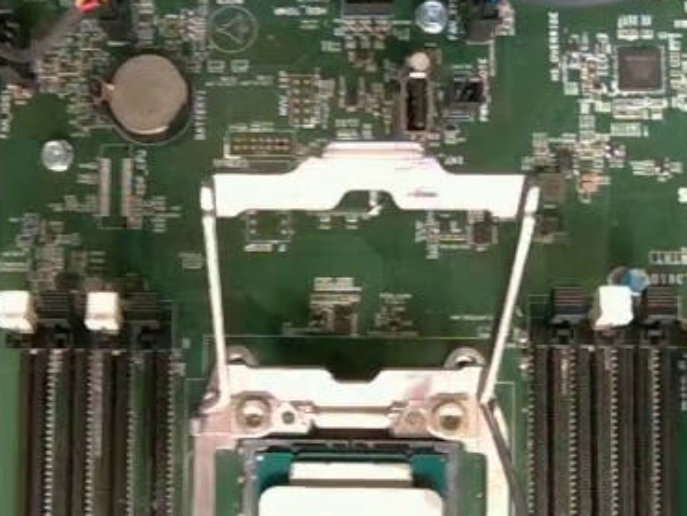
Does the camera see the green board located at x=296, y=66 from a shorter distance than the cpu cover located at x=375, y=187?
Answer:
no
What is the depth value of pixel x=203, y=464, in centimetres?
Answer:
approximately 17.5 cm
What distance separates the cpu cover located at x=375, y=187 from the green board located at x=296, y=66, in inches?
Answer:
approximately 2.7 in
